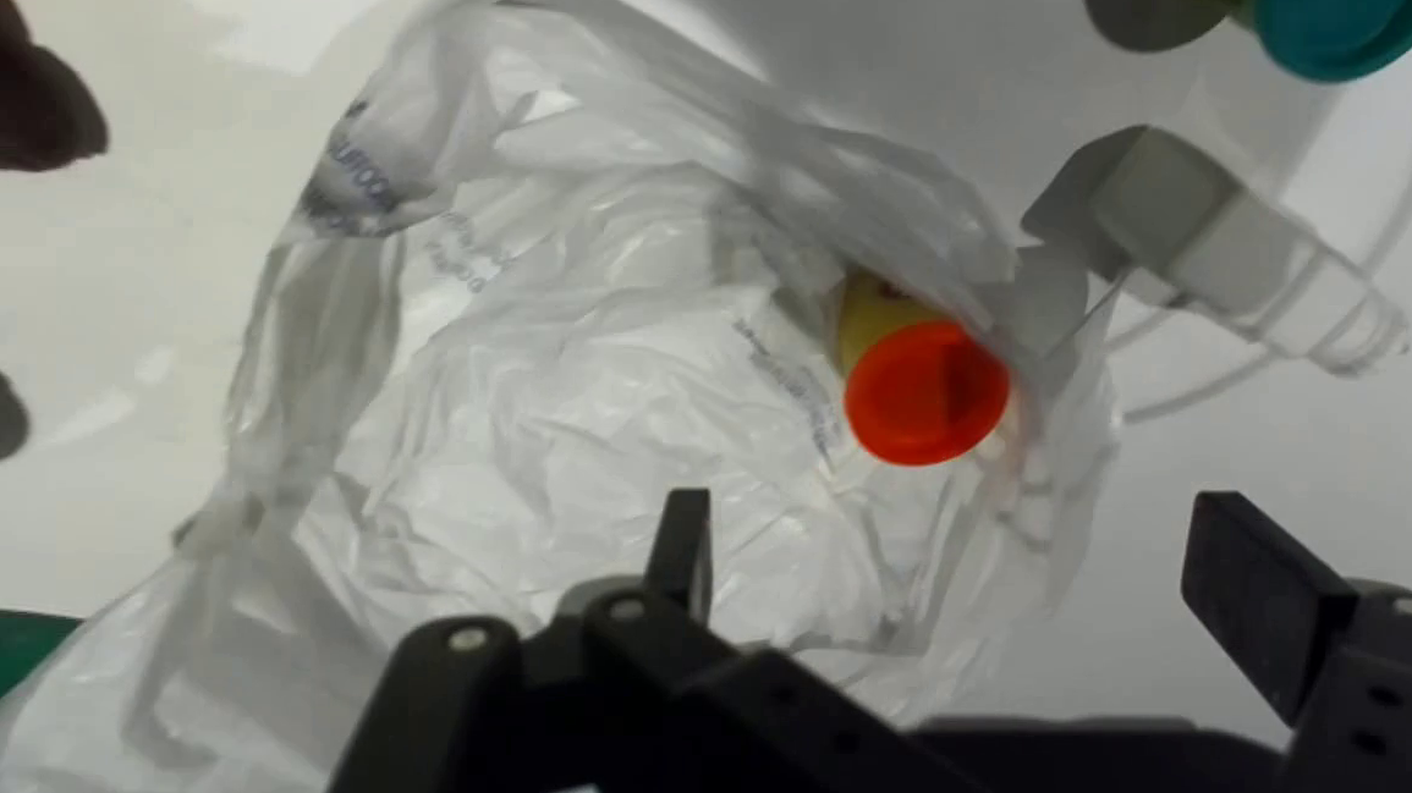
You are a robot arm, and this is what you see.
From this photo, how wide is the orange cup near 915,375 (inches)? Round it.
2in
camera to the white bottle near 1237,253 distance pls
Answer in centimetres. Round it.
26cm
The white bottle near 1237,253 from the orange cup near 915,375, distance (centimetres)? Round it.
10cm
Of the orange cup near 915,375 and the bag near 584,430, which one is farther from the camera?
The bag
